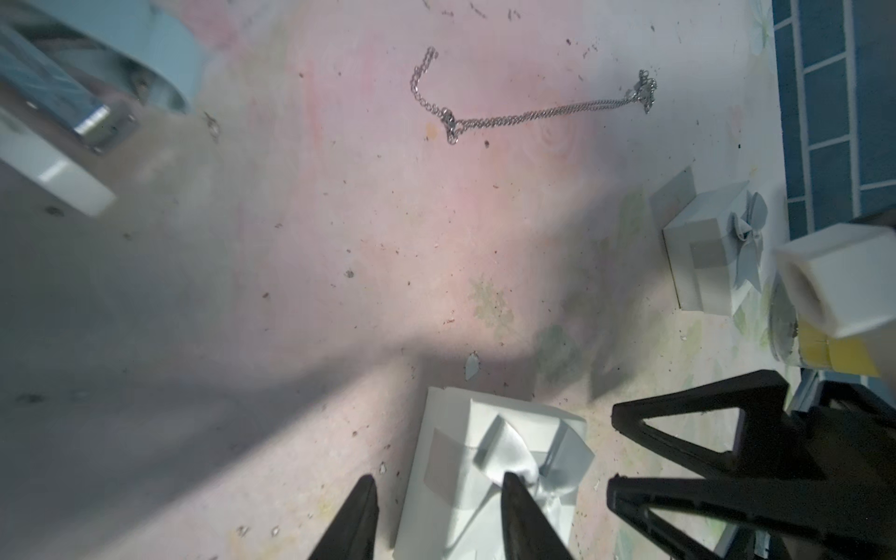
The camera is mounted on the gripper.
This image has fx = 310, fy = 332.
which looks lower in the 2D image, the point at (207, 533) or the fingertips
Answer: The point at (207, 533) is lower in the 2D image.
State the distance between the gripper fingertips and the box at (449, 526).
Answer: That's about 3.3 cm.
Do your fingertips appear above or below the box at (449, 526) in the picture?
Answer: The fingertips appear above the box at (449, 526) in the picture.
